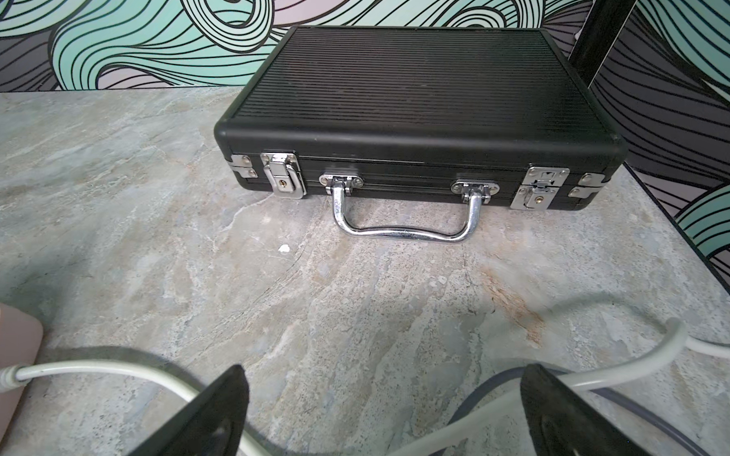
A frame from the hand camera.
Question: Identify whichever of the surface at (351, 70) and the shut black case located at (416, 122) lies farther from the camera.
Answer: the surface at (351, 70)

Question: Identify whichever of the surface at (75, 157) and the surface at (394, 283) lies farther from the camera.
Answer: the surface at (75, 157)

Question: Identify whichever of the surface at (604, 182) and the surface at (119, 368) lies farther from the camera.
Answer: the surface at (604, 182)

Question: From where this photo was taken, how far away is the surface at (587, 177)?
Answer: approximately 7.7 inches

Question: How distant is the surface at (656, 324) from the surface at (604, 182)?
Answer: approximately 3.8 inches

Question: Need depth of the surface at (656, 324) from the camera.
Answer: approximately 6.9 inches

